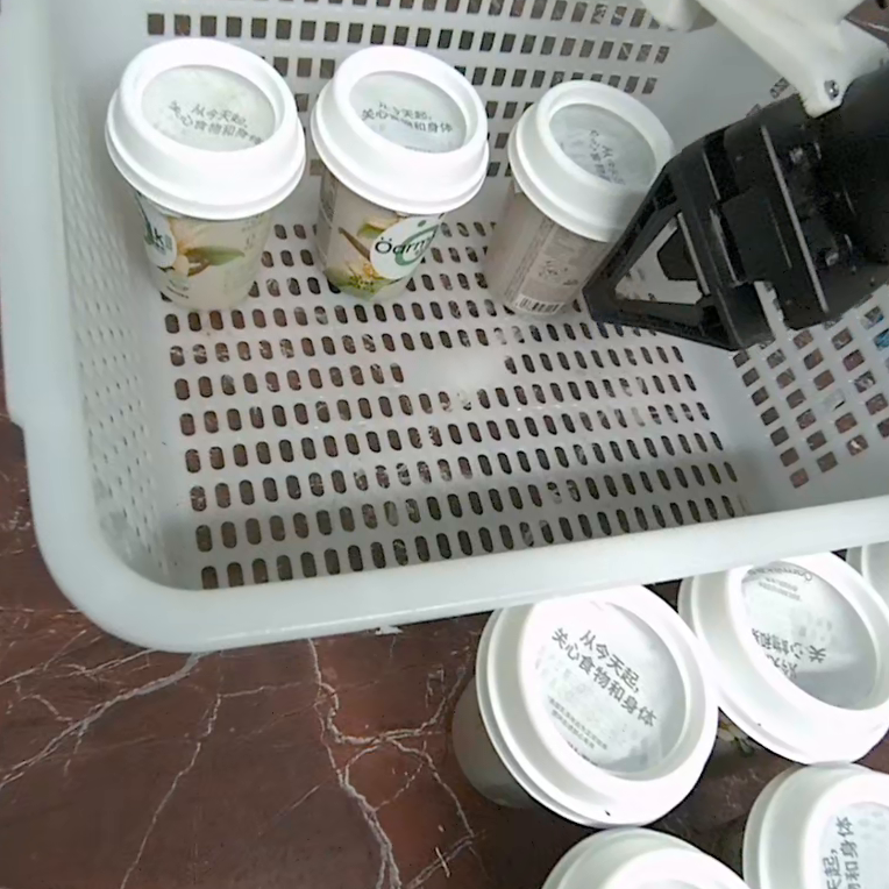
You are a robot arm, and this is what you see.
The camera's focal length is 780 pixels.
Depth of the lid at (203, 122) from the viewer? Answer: Around 11.8 inches
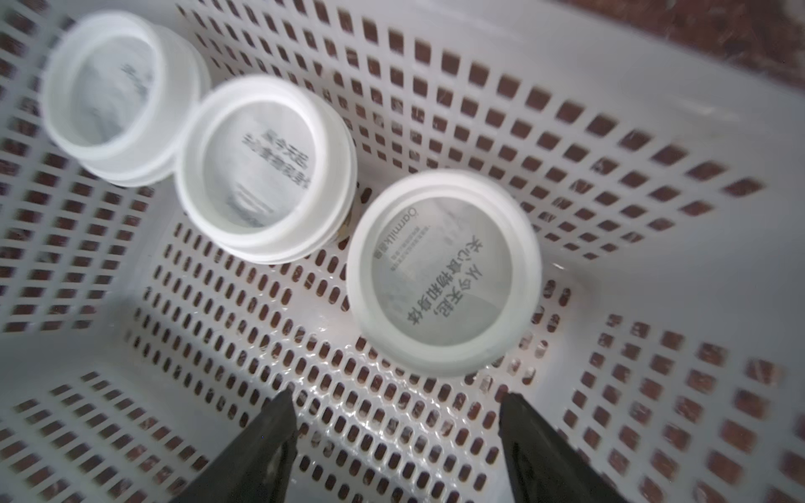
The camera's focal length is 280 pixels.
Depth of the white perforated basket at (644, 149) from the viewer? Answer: Around 3.5 inches
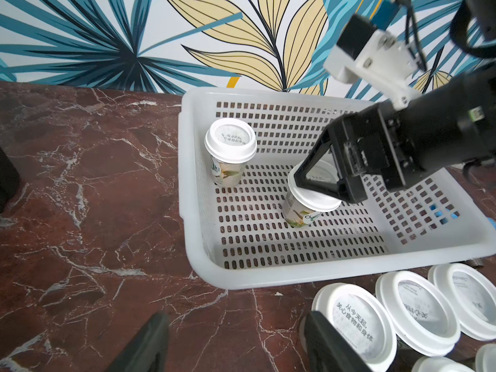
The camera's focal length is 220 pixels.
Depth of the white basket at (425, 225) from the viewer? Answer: Around 12.1 inches
